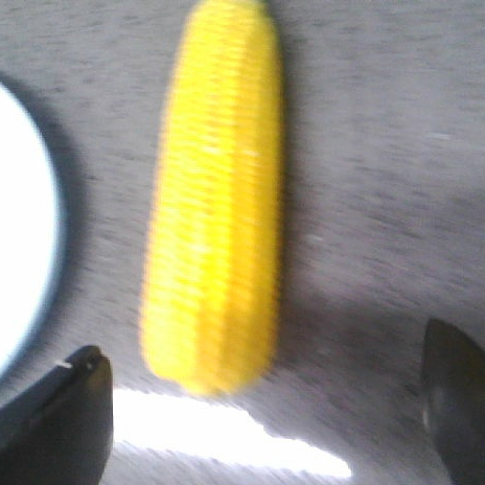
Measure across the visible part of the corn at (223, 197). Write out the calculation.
Physical span ≈ 4.9 cm
Edge pixels: (156, 195), (279, 199)
Span in pixels = sqrt((279 - 156)^2 + (199 - 195)^2) = 123 px
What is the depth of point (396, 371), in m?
0.207
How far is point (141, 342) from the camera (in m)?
0.231
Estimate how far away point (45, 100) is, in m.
0.267
